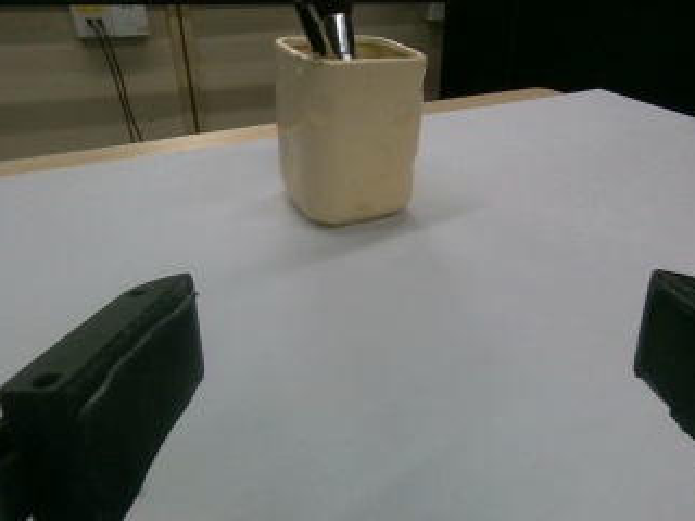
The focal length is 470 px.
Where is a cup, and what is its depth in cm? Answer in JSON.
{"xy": [346, 103], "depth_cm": 27.2}
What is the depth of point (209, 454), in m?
0.180
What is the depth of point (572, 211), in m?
0.365
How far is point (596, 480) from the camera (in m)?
0.180
